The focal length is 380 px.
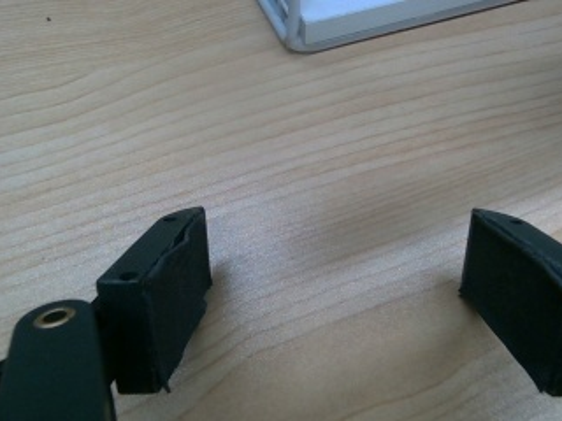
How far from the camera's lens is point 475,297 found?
0.309 ft

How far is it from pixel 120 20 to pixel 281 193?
0.376 ft

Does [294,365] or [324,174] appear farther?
[324,174]

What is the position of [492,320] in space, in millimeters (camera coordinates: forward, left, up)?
(80, -46, -24)

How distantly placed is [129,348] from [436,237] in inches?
3.41

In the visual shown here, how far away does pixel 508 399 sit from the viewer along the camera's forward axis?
0.09 m

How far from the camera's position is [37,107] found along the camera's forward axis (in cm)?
14.3

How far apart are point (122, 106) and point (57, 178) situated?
0.04m

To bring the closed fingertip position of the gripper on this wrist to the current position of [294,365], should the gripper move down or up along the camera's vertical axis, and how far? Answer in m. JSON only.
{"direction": "down", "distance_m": 0.032}

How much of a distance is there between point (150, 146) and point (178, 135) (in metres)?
0.01

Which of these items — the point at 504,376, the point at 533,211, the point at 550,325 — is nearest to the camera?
the point at 550,325

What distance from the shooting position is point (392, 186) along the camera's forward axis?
121mm

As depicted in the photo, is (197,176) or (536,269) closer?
(536,269)

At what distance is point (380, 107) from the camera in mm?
137

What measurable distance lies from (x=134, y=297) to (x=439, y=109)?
0.397ft

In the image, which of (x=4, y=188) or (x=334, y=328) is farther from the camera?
(x=4, y=188)

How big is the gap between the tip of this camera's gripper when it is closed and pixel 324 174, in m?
0.02

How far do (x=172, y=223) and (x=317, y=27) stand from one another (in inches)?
3.87

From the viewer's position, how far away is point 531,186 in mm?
119

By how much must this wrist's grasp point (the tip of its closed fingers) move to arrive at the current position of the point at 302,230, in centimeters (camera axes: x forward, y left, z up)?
(0.2, 0.8, 0.2)

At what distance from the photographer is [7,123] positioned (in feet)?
0.46

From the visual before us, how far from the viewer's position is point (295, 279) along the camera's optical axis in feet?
0.35

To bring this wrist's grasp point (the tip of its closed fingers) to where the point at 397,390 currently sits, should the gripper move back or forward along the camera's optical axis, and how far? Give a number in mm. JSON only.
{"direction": "back", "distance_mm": 21}

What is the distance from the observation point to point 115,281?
6.3 centimetres

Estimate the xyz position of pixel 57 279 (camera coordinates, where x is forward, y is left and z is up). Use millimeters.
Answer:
(110, 63, -20)

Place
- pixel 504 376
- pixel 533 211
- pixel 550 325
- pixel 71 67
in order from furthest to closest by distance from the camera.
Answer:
pixel 71 67, pixel 533 211, pixel 504 376, pixel 550 325

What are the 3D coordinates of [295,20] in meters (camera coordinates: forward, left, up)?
(0.141, -0.006, 0.071)
